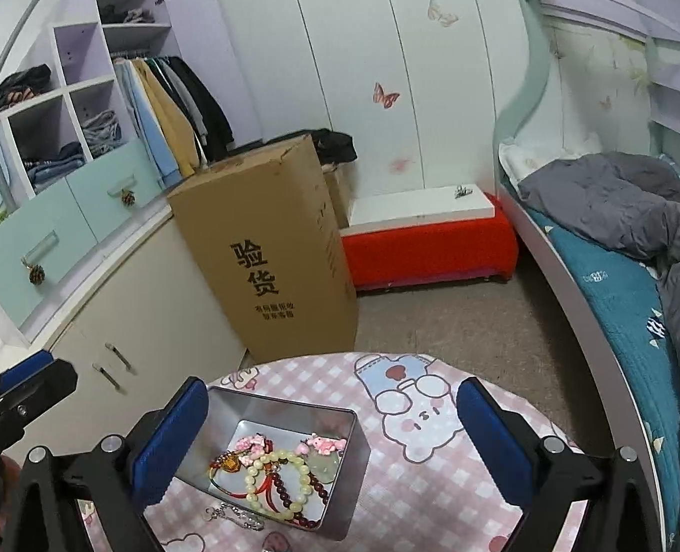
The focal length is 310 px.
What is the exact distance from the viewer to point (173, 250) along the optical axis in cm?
91.8

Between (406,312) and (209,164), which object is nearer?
(209,164)

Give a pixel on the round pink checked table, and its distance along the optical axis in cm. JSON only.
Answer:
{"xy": [432, 508], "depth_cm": 18.1}

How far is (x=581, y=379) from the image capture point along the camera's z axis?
0.830 meters

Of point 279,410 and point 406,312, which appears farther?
point 406,312

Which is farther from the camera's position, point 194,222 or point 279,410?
point 194,222

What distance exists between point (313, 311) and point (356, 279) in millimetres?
377

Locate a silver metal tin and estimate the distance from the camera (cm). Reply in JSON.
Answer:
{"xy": [350, 478], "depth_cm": 18.7}

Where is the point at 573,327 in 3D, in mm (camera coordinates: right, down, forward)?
(714, 145, 733)

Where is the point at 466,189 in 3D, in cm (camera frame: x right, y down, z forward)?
(60.6, -41.9, 135.3)

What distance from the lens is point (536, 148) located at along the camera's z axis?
1.184m

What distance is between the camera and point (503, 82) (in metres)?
1.075

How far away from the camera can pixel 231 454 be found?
0.826 ft

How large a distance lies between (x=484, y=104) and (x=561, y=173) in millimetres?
481

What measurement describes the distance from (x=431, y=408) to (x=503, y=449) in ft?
0.652

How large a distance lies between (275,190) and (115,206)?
53.4 centimetres

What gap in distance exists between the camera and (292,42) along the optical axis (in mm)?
1100

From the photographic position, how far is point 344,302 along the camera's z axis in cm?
116.3

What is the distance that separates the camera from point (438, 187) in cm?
145.8
